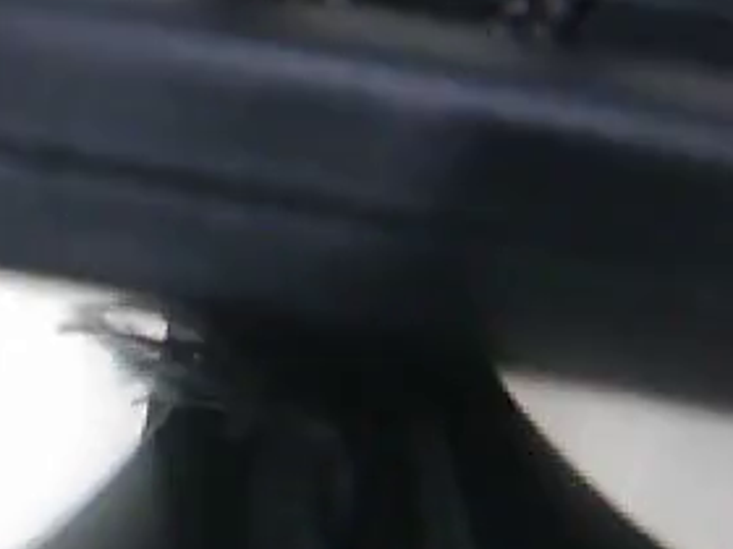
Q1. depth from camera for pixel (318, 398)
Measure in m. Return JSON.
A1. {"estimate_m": 0.095}

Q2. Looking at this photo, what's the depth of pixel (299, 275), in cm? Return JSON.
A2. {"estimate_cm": 7.8}

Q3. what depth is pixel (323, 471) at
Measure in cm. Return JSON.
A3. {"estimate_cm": 8.7}

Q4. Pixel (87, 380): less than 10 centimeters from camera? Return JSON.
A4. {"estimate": false}

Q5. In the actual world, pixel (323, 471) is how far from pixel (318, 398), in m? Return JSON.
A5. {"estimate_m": 0.009}

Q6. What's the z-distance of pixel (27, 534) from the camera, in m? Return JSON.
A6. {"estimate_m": 0.295}

